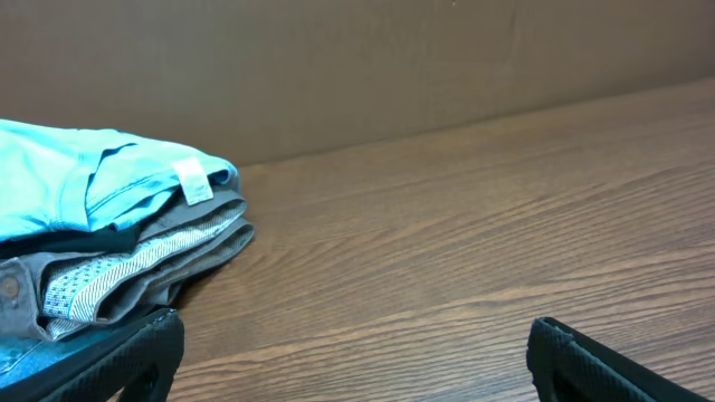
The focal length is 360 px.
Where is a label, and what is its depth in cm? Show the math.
Location: (187, 166)
Endpoints: (184, 158), (201, 201)
Apparent span = √((201 − 184)² + (201 − 158)²) = 46 px
True span ≈ 4.7 cm
Depth = focal length × true span / apparent span = 360 × 4.7 / 46 = 36.8 cm
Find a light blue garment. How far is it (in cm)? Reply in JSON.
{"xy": [87, 179], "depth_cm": 30.4}
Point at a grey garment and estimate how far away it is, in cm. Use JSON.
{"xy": [24, 268], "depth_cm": 25.3}
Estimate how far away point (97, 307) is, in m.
0.25
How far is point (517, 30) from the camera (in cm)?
56.3
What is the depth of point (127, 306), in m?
0.27
